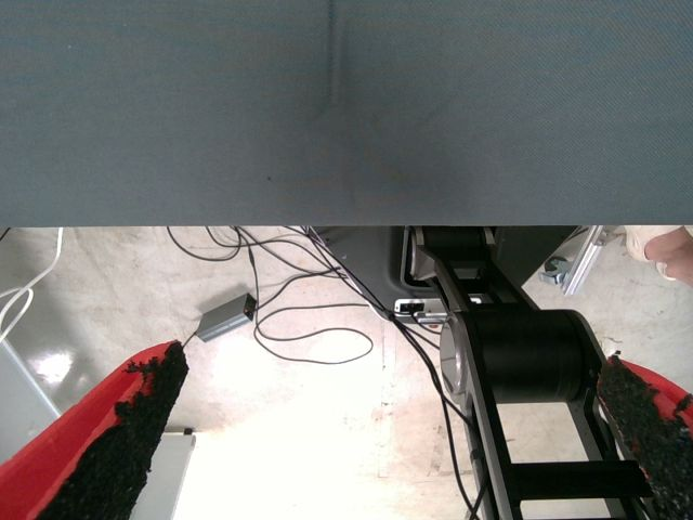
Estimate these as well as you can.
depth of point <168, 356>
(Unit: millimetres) About 86 millimetres
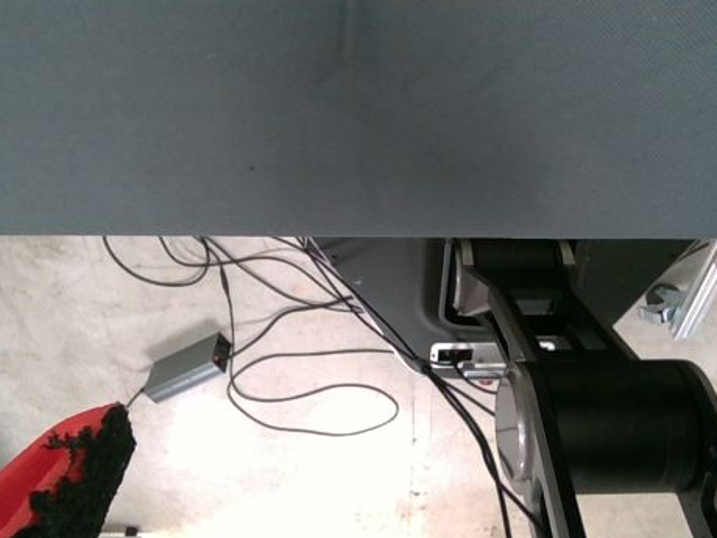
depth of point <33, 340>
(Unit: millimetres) About 1444 millimetres
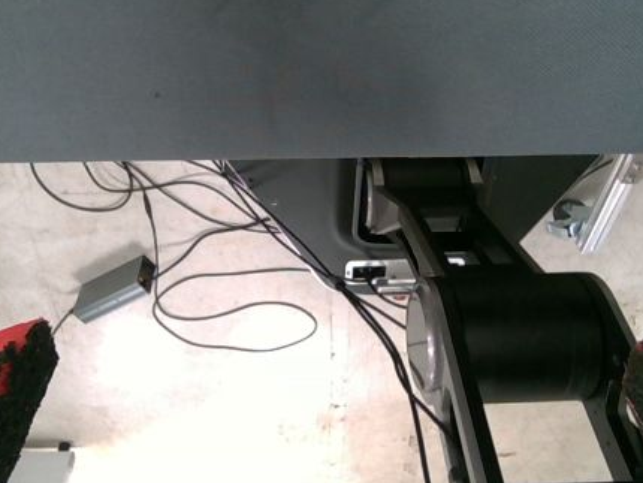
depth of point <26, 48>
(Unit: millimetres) About 202 millimetres
